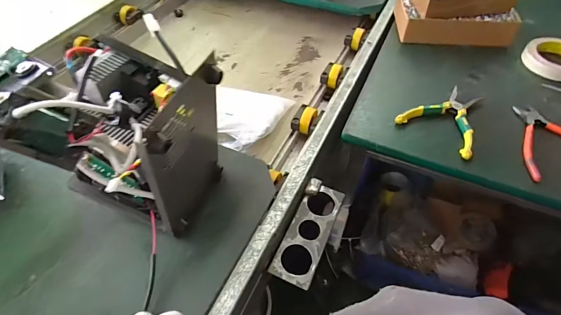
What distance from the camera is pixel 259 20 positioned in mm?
857

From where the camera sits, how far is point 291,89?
691mm

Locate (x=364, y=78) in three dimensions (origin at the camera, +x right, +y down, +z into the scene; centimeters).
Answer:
(15.1, -14.1, 58.5)

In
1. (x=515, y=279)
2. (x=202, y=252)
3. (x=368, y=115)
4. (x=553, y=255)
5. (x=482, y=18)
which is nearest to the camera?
(x=202, y=252)

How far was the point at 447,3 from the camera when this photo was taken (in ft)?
1.931

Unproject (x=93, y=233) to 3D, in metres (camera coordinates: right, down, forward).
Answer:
(-0.232, 0.094, 0.404)

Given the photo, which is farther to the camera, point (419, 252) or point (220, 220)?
point (419, 252)

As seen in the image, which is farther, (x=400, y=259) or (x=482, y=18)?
(x=400, y=259)

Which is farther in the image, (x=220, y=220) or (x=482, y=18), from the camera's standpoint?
(x=482, y=18)

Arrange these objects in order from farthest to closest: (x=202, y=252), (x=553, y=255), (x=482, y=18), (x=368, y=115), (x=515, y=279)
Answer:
(x=515, y=279) → (x=553, y=255) → (x=482, y=18) → (x=368, y=115) → (x=202, y=252)

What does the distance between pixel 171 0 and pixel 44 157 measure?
2.389ft

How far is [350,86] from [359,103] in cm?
4.2

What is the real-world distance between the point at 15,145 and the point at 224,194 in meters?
0.229

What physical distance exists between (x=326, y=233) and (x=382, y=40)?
42.5cm

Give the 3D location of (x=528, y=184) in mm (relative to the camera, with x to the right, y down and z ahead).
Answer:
(334, 36, 439)

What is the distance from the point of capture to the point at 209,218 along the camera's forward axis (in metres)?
0.420

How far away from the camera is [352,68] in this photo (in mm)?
602

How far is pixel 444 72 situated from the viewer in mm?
590

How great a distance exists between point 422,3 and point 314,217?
458mm

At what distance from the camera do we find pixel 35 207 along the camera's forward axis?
0.435m

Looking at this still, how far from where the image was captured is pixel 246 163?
0.461 metres

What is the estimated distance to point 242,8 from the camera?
885 mm

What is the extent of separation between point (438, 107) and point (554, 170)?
0.556ft
